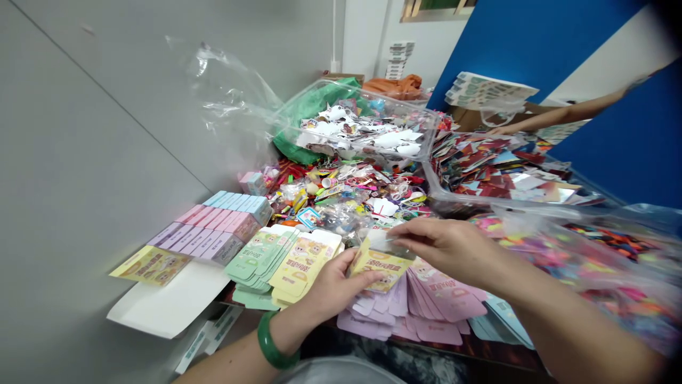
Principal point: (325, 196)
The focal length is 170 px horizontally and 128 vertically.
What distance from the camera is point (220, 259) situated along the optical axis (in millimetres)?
306

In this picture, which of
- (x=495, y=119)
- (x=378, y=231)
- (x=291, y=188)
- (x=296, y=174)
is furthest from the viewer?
(x=495, y=119)

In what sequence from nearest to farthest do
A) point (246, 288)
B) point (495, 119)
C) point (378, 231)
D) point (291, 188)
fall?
point (378, 231) < point (246, 288) < point (291, 188) < point (495, 119)

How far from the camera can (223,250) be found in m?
0.310

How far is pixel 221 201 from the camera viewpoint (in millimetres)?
407

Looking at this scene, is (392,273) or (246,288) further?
(246,288)

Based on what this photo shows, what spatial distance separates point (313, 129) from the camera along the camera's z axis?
567 millimetres

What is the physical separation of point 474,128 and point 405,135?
0.694 m

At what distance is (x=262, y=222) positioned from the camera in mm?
424

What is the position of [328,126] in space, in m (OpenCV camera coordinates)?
(0.009, -0.310, 0.560)

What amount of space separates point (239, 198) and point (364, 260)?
0.344 meters

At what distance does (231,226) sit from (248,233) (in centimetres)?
5.2

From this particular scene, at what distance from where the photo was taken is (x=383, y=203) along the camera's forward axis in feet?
1.437

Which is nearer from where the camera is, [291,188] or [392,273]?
[392,273]

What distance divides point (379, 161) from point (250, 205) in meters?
0.392

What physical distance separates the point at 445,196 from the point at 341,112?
0.492 meters

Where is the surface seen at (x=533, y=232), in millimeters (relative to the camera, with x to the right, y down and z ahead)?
(345, 80, 276)

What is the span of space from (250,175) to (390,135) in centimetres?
44.4

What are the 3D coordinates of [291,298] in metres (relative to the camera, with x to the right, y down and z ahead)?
(-0.056, 0.221, 0.273)

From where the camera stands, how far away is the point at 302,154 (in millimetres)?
625

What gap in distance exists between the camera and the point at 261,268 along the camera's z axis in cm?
30.6

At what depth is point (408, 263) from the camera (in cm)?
22.4

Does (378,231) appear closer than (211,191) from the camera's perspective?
Yes
